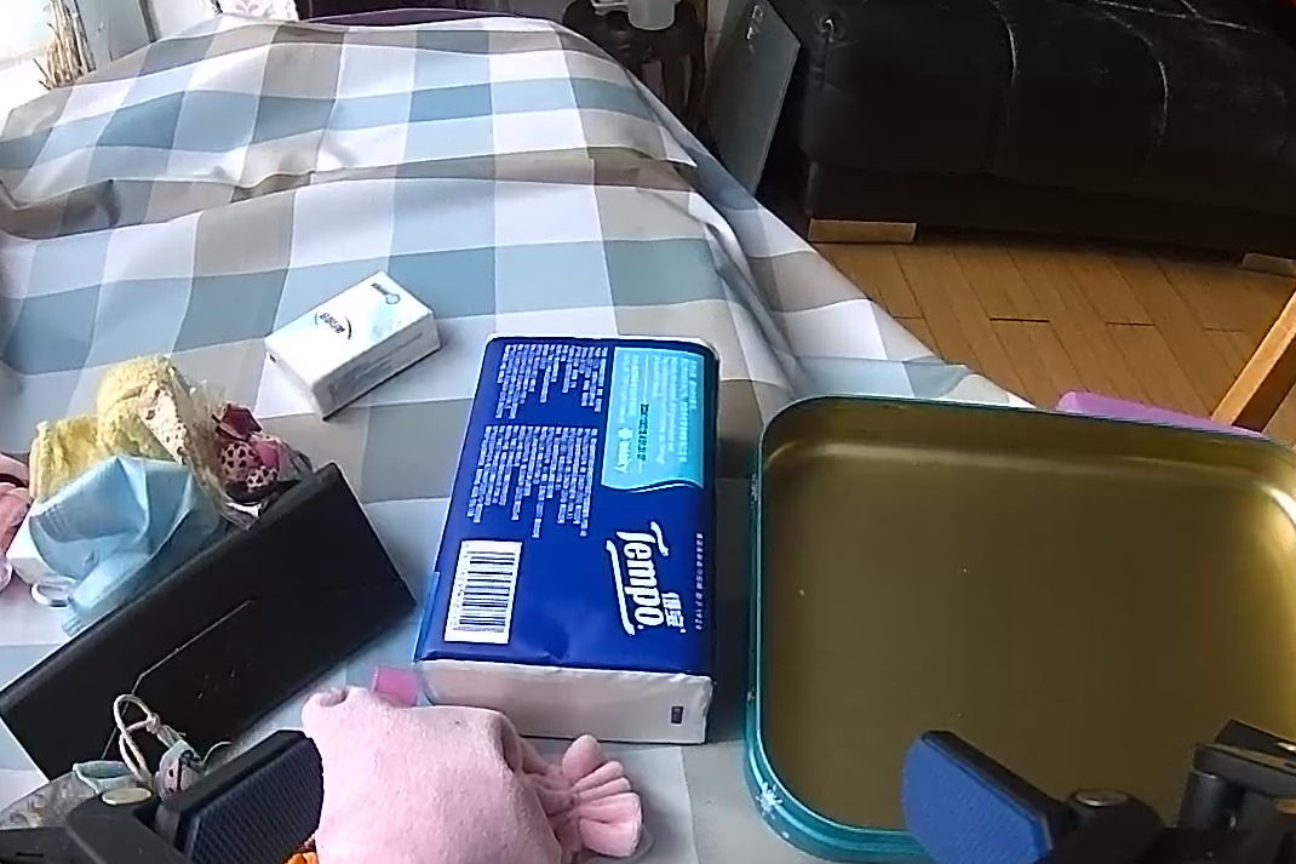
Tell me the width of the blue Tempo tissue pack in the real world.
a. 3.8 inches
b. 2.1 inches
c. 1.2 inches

a.

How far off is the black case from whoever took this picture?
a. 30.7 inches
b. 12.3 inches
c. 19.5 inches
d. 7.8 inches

b.

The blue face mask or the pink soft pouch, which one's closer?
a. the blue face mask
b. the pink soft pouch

b.

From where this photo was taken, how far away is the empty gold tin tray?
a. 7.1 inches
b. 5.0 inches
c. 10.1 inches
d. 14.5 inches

d.

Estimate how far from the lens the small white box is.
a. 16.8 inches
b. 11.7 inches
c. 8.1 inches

a.

